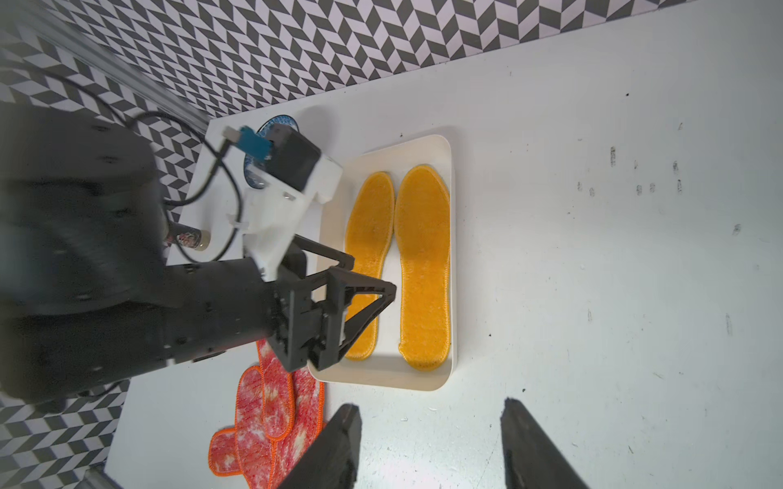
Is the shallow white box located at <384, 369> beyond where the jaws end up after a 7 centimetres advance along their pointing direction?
yes
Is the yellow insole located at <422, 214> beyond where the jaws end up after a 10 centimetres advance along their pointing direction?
yes
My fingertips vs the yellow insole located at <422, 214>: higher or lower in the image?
lower
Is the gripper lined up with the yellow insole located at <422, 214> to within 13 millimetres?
no
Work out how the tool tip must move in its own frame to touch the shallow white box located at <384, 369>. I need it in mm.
left 30 millimetres, down 167 millimetres and forward 167 millimetres
